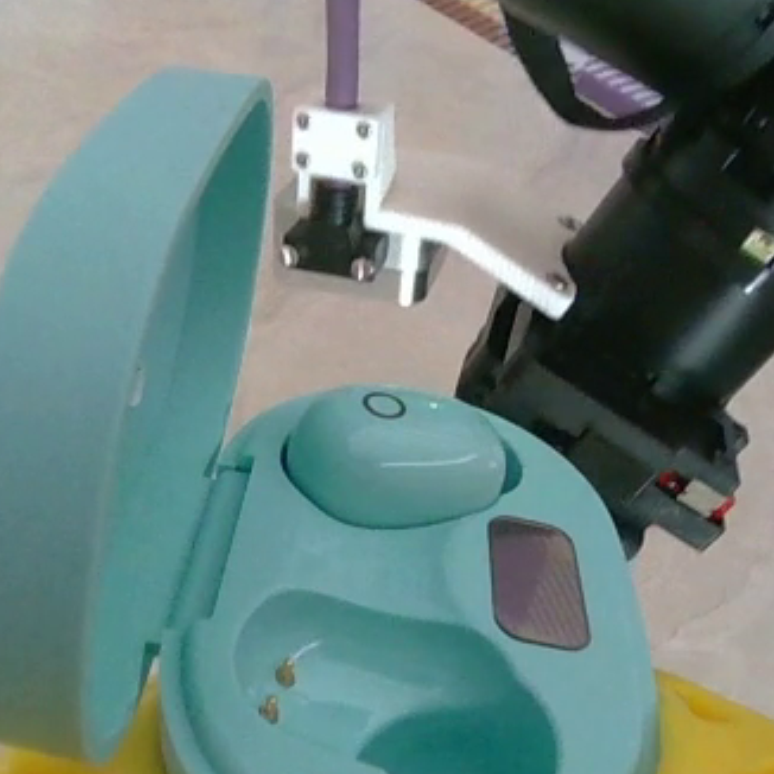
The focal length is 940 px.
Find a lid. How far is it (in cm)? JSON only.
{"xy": [91, 402], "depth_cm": 5.2}
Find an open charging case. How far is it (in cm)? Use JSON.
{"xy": [601, 746], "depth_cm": 6.7}
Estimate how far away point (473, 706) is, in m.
0.074
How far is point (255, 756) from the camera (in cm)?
6.1
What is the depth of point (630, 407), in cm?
20.6
